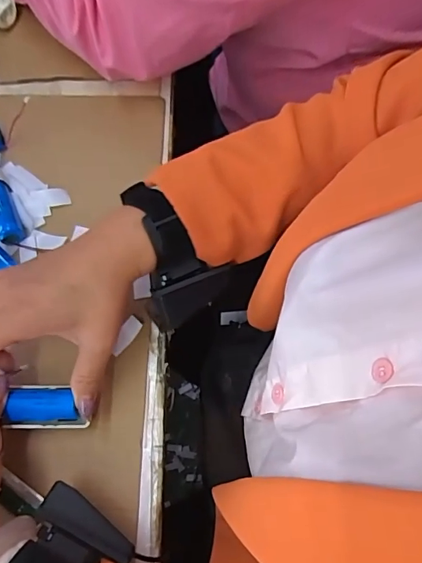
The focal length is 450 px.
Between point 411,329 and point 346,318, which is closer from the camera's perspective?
point 411,329

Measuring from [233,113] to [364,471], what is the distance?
0.51m

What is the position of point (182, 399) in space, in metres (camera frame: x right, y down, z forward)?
(-0.069, 0.299, 1.063)

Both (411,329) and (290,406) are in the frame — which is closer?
(411,329)

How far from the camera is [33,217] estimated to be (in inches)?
16.35

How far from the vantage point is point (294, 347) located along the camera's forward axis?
9.86 inches

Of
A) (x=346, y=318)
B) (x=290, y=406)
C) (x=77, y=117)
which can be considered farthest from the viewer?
(x=77, y=117)

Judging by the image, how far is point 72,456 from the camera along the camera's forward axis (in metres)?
0.34

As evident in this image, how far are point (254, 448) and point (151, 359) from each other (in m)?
0.12

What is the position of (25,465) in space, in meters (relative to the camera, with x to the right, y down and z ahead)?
(-0.144, 0.144, 0.321)

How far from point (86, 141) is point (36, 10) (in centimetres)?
10.7

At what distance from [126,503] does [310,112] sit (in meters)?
0.32

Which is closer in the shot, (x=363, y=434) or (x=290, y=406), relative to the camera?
(x=363, y=434)

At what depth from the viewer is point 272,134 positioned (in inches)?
13.68

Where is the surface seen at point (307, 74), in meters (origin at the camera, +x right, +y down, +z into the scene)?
(0.090, -0.184, 0.474)

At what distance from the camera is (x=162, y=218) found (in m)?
0.32

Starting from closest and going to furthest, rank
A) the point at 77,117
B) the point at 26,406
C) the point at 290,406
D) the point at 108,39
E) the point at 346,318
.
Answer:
1. the point at 346,318
2. the point at 290,406
3. the point at 26,406
4. the point at 108,39
5. the point at 77,117

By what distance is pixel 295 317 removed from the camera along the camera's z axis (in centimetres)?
24.6

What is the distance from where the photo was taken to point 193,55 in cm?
42.3

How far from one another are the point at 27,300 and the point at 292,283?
6.83 inches

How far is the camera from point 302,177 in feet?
1.10

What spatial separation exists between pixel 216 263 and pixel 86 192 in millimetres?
203

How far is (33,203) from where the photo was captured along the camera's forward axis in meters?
0.42
